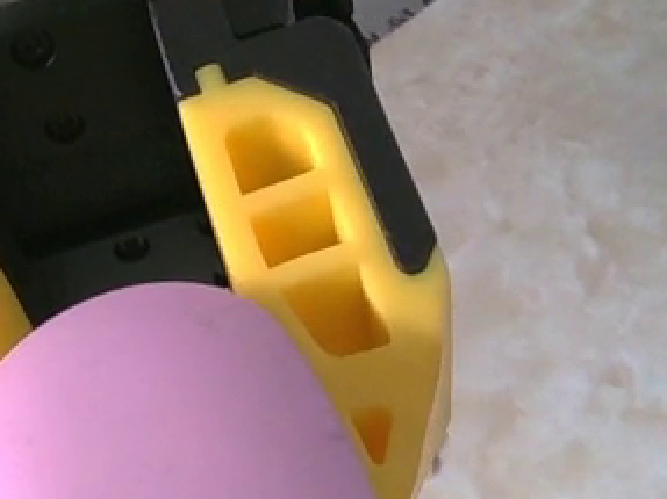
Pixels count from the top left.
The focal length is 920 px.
Range to pixel (314, 82) (cm)? Leave out the unit.

12.2

Based on this photo, what's the distance between pixel (266, 391) and pixel (540, 337) (cm)? Leave out the unit.

41.2

Checking: how far is pixel (205, 223) from pixel (314, 82) (cm)? Leave out the unit.

5.0

Depth of pixel (540, 337) from the viewer (cm)? Leave out the unit.

48.8

Measure how far pixel (94, 126) and pixel (554, 302) are from each other. Give it in cm. Leave out the unit.

38.8

Need depth of pixel (94, 126) from the camera. Give it in cm. Leave out the unit.

14.5

Pixel (465, 80) or pixel (554, 302): which one is nearer the camera?

pixel (554, 302)

Which has the lower depth value, pixel (205, 223) or pixel (266, 391)?

pixel (266, 391)

